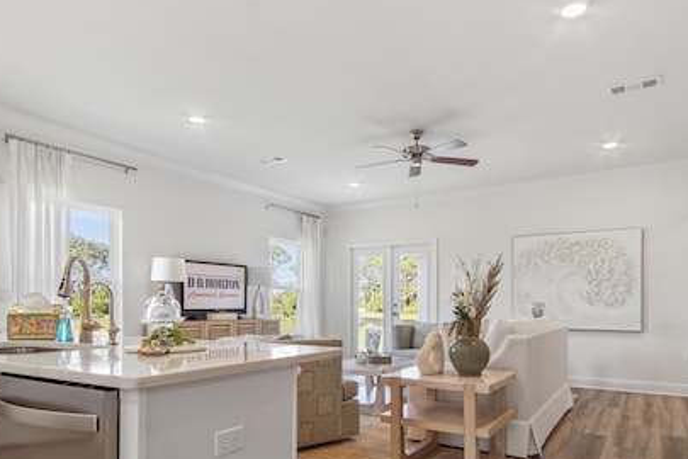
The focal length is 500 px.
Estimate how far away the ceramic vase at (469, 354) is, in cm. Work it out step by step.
Endpoints: (448, 356), (490, 356)
Real size ≈ 27.7 cm
Size in pixels = 490 - 448 = 42 px
Distance from the camera = focal length * real size / size in pixels = 500 * 27.7 / 42 = 329.8 cm
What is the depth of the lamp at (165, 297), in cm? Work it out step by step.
Endpoints: (171, 256), (160, 325)
Real size ≈ 27.6 cm
Size in pixels = sqrt((171 - 160)^2 + (325 - 256)^2) = 70 px
Distance from the camera = focal length * real size / size in pixels = 500 * 27.6 / 70 = 197.1 cm
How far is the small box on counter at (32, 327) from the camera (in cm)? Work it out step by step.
Endpoints: (6, 324), (58, 324)
Real size ≈ 23.7 cm
Size in pixels = 58 - 6 = 52 px
Distance from the camera = focal length * real size / size in pixels = 500 * 23.7 / 52 = 227.9 cm
